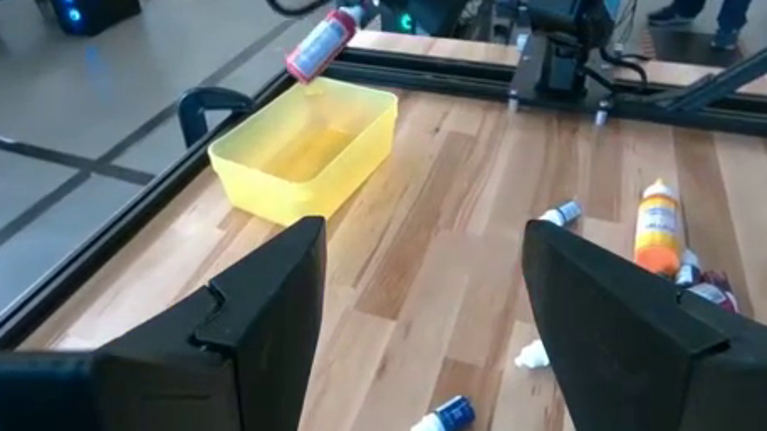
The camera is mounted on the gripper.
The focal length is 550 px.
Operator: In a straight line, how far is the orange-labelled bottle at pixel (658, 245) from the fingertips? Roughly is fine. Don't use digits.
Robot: Forty-one centimetres
